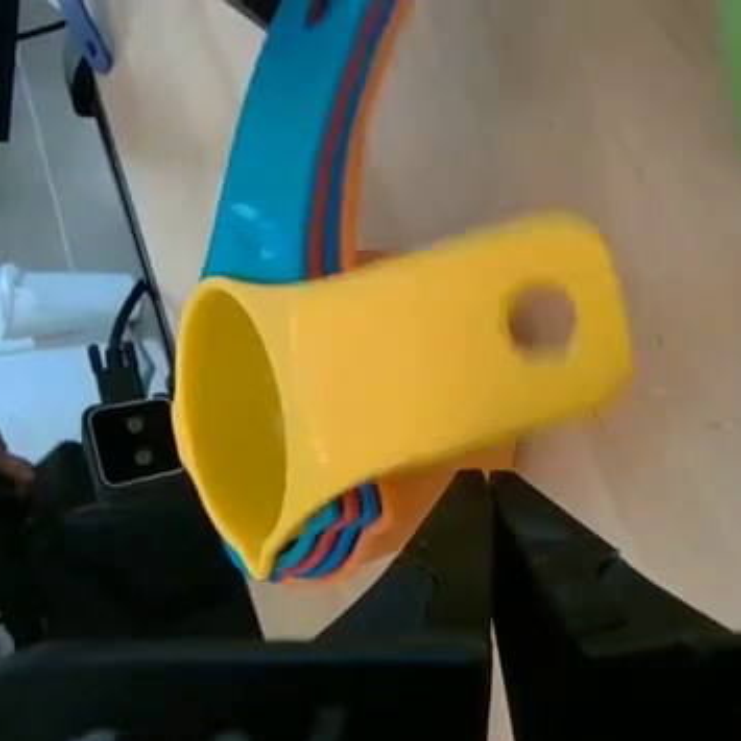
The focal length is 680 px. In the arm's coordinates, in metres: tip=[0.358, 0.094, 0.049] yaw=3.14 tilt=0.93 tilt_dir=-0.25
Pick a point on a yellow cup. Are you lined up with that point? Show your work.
Yellow cup: pixel (393, 397)
Spot straight below the gripper: (688, 442)
Error right in the picture ≈ -0.017 m
Error up in the picture ≈ 0.014 m
Picture right, in the arm's axes = (cos(yaw), sin(yaw)) = (cos(3.14), sin(3.14)) = (-1.000, 0.002)
Picture up, in the arm's axes = (-sin(yaw), cos(yaw)) = (-0.002, -1.000)
Move = error right · picture right + error up · picture up = -0.017 · (-1.000, 0.002) + 0.014 · (-0.002, -1.000) = (0.017, -0.014) m
New position = tip + move = (0.358, 0.094) + (0.017, -0.014) = (0.375, 0.080) m
Length of the move = √(0.017² + (-0.014)²) = 0.022 m
Lined up (within 0.02 m)? 0.022 ≥ 0.02, so no
